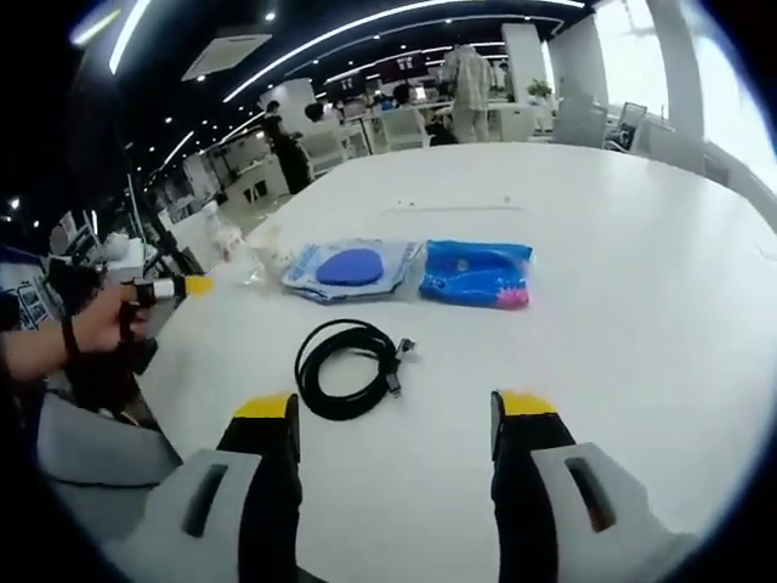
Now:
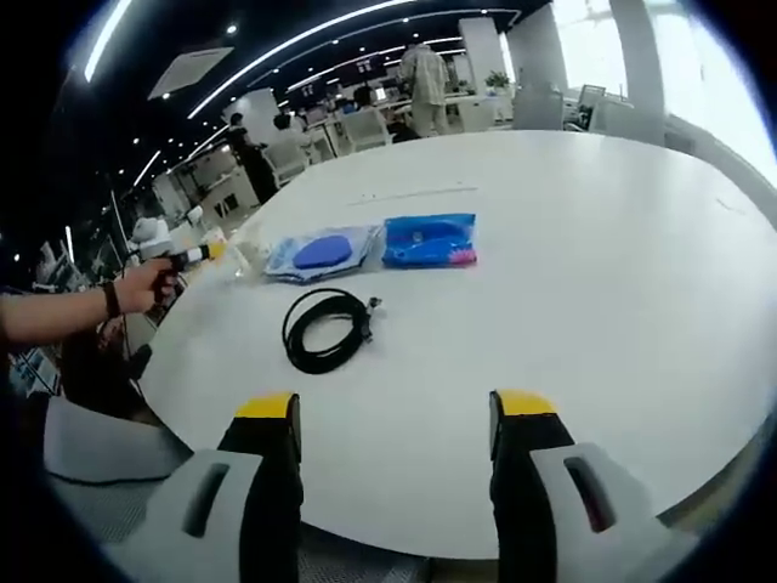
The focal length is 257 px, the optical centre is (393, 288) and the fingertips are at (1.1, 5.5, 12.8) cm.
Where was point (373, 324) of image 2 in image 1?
[402, 371]
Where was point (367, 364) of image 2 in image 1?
[391, 419]
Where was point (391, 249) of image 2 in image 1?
[430, 277]
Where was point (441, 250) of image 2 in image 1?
[488, 286]
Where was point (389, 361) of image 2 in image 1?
[417, 419]
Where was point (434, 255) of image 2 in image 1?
[480, 291]
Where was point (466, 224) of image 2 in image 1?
[520, 258]
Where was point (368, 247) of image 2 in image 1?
[404, 272]
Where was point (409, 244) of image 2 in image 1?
[452, 274]
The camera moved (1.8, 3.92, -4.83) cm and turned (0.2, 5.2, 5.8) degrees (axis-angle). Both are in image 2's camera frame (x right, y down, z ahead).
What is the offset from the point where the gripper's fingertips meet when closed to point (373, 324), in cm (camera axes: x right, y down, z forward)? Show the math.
Same point in image 1: (402, 371)
Lens distortion: small
Corrected for the turn = (402, 371) rotated by (-0.2, -5.2, -5.8) degrees = (387, 372)
Shift in y = 372 - 324 = 48 px
Pixels from centre = 372 - 288 = 84 px
Depth = (focal length * move down - pixels from centre * move ahead) / shift = (257 * 3.92 - 84 * (-4.83)) / 48 = (1007.44 - (-405.72)) / 48 = 1413.16 / 48 = 29.4 cm
Right of the camera ~ -2.3 cm
Down from the camera ~ 4.3 cm
From the fingertips = (right, down, depth) - fingertips = (-2.3, 4.3, 29.4) - (1.1, 5.5, 12.8) = (-3.4, -1.2, 16.6) cm
Between the fingers? no
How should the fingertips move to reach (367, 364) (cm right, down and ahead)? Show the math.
Same point in image 1: (391, 419)
Lens distortion: too large to triangulate
Estimated depth ~ 25.2 cm
Right of the camera ~ -2.6 cm
Down from the camera ~ 7.8 cm
From the fingertips = (right, down, depth) - fingertips = (-2.6, 7.8, 25.2) - (1.1, 5.5, 12.8) = (-3.7, 2.3, 12.4) cm
Between the fingers? no
